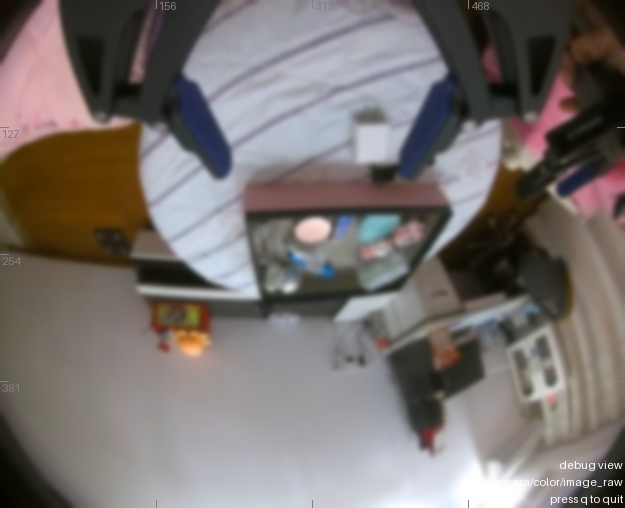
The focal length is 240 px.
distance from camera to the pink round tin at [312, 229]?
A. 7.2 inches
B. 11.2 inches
B.
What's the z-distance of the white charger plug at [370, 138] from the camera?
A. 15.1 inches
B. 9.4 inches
B.
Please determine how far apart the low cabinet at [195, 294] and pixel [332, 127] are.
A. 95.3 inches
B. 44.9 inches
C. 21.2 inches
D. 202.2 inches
B.
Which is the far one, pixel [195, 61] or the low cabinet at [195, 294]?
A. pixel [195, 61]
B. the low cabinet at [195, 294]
B.
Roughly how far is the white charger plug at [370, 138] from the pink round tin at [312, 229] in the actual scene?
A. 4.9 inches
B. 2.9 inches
A.
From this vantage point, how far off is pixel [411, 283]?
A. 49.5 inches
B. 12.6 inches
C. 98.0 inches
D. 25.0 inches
A.
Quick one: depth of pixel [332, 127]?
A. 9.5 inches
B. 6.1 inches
A.
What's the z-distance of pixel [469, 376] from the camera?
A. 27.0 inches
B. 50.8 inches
B.
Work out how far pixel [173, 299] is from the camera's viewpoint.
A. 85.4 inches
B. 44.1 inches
B.
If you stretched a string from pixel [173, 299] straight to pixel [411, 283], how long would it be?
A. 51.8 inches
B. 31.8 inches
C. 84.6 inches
A.
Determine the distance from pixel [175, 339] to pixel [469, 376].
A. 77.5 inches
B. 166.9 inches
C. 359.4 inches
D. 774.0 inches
A.
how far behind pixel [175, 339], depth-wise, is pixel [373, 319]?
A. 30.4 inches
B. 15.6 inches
B.
